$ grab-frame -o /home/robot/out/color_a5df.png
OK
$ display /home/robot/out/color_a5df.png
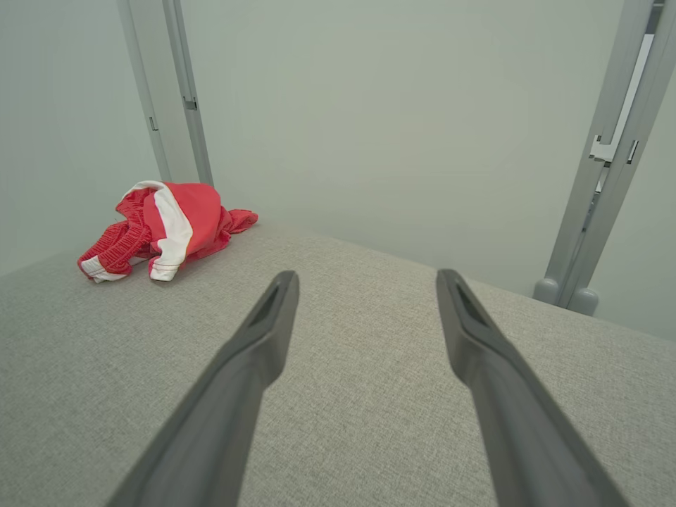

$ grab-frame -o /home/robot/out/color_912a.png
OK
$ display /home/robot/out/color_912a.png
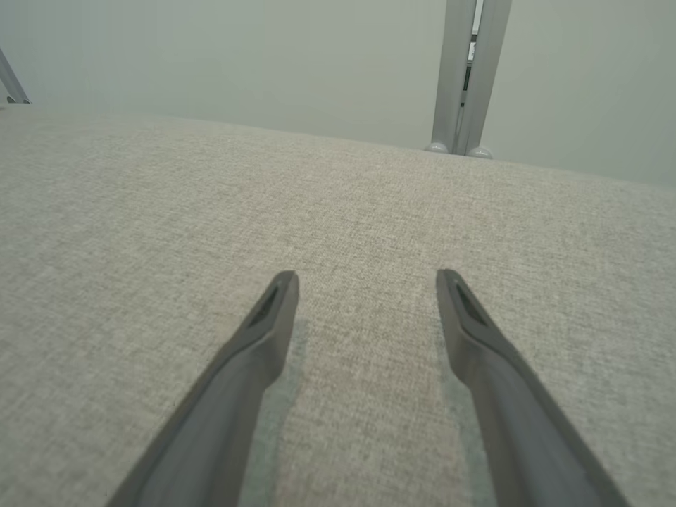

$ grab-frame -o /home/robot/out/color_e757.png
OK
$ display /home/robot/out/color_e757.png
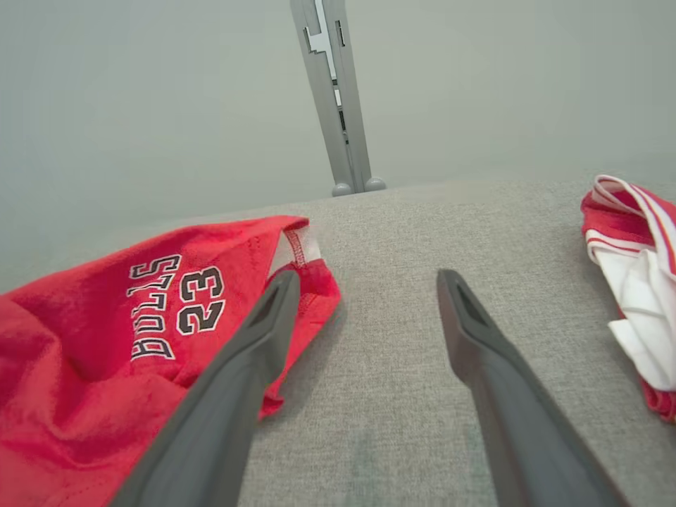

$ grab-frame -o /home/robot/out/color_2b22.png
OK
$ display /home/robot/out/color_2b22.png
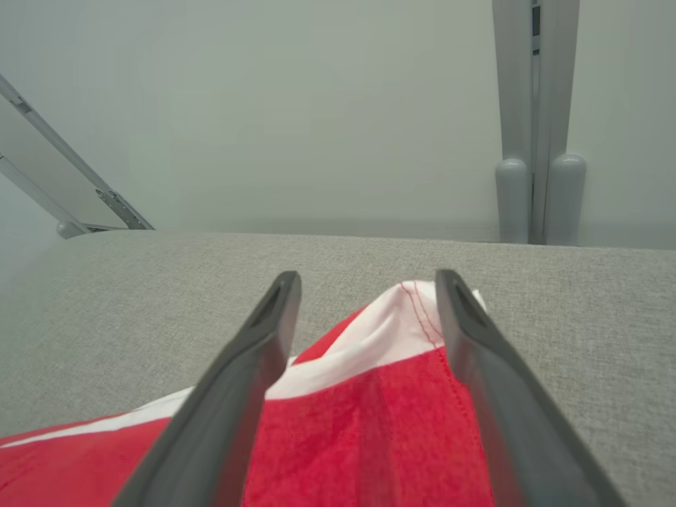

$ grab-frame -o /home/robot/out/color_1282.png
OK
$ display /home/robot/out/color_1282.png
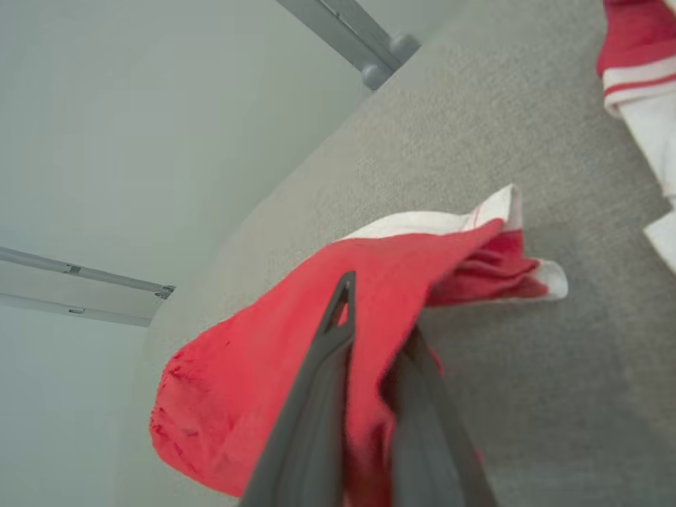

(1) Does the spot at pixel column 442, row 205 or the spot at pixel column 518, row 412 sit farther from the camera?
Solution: the spot at pixel column 442, row 205
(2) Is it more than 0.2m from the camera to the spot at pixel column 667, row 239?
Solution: no
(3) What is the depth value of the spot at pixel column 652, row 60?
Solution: approximately 0.100m
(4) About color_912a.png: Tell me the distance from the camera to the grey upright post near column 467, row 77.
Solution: approximately 0.445m
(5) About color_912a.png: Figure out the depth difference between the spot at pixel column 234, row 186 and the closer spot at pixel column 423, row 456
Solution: approximately 0.112m
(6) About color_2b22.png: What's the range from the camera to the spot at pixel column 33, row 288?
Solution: approximately 0.348m
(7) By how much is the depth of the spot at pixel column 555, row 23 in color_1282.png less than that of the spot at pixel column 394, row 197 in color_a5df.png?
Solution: 0.572m
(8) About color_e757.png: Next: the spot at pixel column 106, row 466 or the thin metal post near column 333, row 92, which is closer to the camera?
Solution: the spot at pixel column 106, row 466
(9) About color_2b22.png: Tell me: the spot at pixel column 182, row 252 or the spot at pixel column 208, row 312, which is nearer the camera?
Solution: the spot at pixel column 208, row 312
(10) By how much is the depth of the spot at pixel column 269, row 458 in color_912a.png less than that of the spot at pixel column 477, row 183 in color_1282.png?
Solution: 0.074m
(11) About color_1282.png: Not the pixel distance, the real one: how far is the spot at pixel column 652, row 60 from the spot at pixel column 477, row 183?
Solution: approximately 0.075m
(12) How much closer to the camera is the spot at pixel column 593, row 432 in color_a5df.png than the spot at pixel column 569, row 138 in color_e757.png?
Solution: 0.342m
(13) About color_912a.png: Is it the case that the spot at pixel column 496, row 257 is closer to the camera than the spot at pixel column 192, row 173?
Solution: yes
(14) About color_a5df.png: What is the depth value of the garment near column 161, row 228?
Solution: approximately 0.446m
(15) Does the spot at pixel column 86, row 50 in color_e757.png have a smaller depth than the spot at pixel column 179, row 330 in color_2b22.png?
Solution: no
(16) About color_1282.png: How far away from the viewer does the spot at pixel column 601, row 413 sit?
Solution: approximately 0.107m
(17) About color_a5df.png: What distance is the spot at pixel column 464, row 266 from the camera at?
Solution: approximately 0.693m
